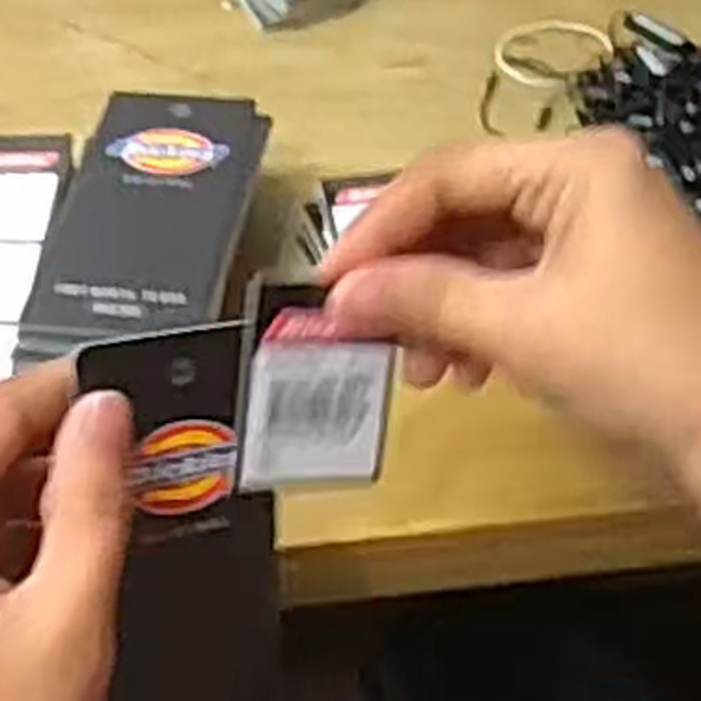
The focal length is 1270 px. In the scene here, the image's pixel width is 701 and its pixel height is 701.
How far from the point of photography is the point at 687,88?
44.5 centimetres

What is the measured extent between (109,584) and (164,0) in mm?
327

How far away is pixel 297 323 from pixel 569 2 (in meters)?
0.281

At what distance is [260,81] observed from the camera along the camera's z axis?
1.557 feet

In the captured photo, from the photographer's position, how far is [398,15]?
0.511 meters

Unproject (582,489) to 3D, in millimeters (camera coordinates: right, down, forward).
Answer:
(60, 35, 338)

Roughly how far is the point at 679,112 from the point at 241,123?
0.154 m

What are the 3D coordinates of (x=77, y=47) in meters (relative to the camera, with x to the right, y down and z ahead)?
(-0.109, -0.121, 0.498)

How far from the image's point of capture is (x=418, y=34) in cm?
50.0

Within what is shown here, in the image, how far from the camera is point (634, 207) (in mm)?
264

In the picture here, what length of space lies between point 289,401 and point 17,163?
0.526 feet

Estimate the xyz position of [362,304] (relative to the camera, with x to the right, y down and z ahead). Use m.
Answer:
(0.003, -0.011, 0.289)

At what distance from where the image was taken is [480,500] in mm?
343

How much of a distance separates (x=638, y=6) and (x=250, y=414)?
0.302 metres

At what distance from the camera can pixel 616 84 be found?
45.5cm

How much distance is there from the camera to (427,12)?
51.1 cm

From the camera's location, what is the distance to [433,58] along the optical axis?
19.17 inches

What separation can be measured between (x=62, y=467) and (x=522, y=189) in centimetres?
11.3
